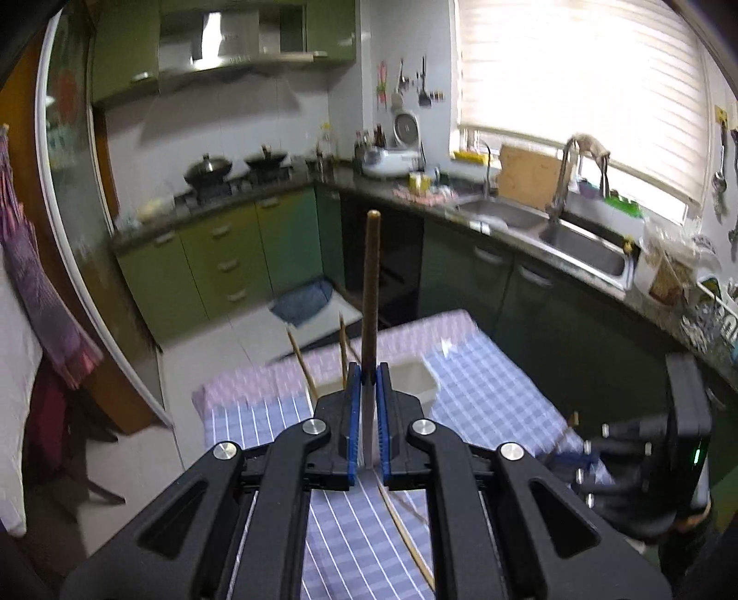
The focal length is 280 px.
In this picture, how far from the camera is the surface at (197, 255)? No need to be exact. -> 140 centimeters
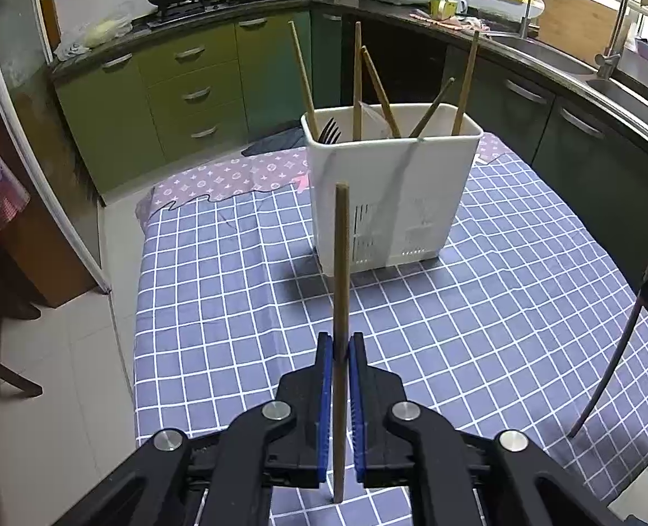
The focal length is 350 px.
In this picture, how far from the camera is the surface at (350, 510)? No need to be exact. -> 21 centimeters
